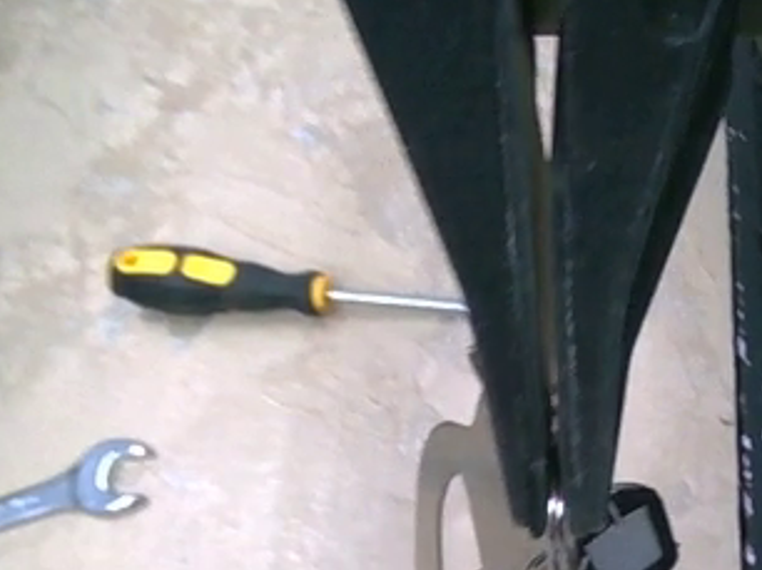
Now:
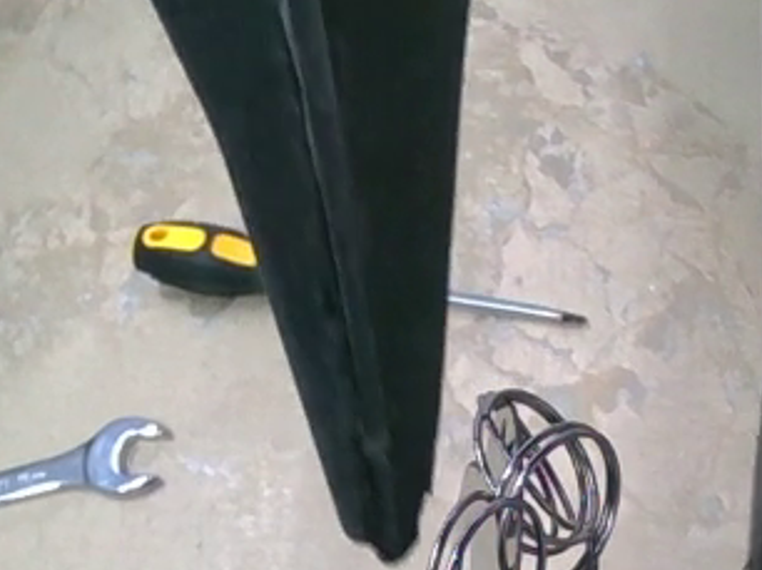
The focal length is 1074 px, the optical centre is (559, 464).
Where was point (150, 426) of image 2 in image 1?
[134, 446]
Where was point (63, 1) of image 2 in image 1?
[41, 37]
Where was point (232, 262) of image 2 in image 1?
[204, 282]
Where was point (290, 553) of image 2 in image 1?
[269, 562]
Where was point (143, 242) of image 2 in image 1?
[118, 268]
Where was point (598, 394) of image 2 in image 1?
hidden
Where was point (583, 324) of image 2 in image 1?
hidden
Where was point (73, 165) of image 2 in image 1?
[54, 197]
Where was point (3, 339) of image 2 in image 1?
out of view
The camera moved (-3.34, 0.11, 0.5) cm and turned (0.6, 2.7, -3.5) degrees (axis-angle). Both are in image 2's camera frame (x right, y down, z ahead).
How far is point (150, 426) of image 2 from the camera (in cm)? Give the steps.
Match in image 1: (134, 446)
Lens distortion: small
Without the rotation = (134, 446) rotated by (-0.6, -2.7, 3.5) degrees = (76, 429)
Parallax in x = 76 - 150 = -74 px
Pixels from centre = 76 - 559 = -483 px
Depth = (focal length * move right - pixels from centre * move ahead) / parallax = (1074 * (-3.34) - (-483) * 0.5) / (-74) = (-3587.16 - (-241.5)) / (-74) = -3345.66 / (-74) = 45.2 cm
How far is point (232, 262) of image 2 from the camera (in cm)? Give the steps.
Match in image 1: (204, 282)
Lens distortion: small
Without the rotation = (204, 282) rotated by (-0.6, -2.7, 3.5) degrees = (159, 267)
Parallax in x = 159 - 232 = -73 px
Pixels from centre = 159 - 559 = -400 px
Depth = (focal length * move right - pixels from centre * move ahead) / parallax = (1074 * (-3.34) - (-400) * 0.5) / (-73) = (-3587.16 - (-200)) / (-73) = -3387.16 / (-73) = 46.4 cm
